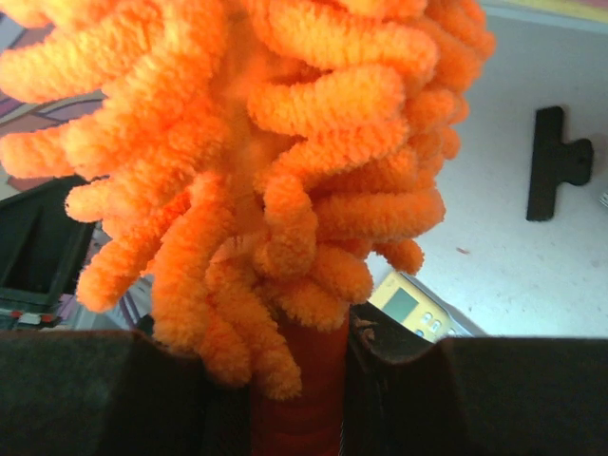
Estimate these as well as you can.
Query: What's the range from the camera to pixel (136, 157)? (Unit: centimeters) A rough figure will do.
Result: 6 centimeters
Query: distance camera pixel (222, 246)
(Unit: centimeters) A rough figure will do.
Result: 8 centimeters
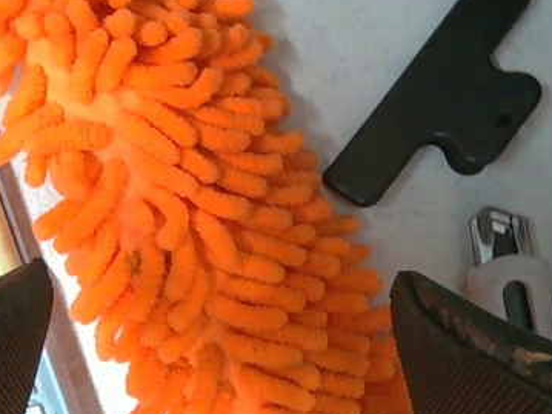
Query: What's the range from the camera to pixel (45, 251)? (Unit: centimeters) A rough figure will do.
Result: 21 centimeters
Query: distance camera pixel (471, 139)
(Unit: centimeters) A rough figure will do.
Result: 21 centimeters
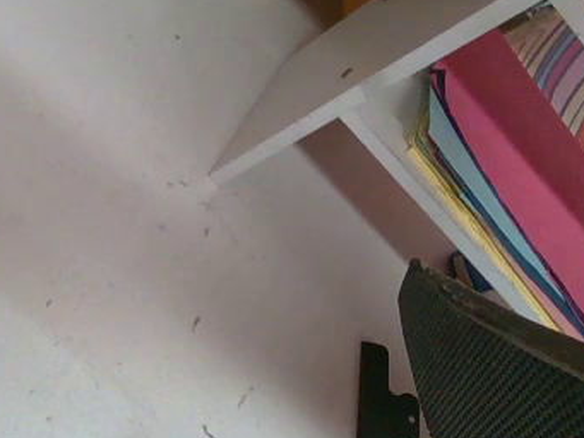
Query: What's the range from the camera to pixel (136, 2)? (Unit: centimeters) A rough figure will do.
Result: 47 centimeters
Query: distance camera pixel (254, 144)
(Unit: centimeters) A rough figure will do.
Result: 43 centimeters
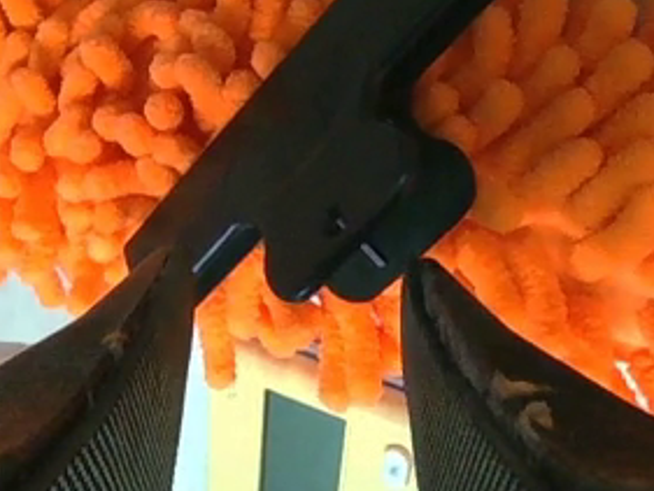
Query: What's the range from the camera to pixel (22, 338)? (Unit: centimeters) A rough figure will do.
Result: 30 centimeters
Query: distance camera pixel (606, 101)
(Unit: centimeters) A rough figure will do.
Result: 15 centimeters
